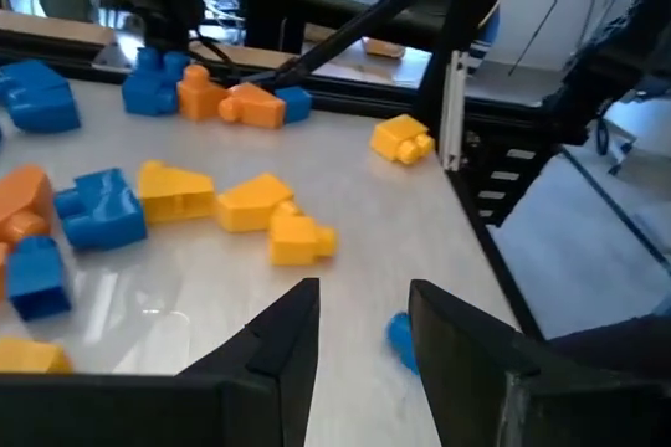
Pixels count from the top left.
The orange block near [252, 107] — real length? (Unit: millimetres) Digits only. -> 73
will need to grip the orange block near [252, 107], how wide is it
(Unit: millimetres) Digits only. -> 50
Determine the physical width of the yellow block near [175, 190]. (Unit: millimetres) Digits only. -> 62
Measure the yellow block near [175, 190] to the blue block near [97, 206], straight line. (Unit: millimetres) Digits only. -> 62
